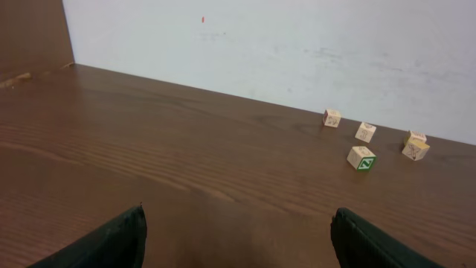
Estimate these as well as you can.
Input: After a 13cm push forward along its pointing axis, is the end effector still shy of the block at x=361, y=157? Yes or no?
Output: Yes.
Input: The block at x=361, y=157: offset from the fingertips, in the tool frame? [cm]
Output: Right 20.9cm, then down 14.6cm, then forward 28.5cm.
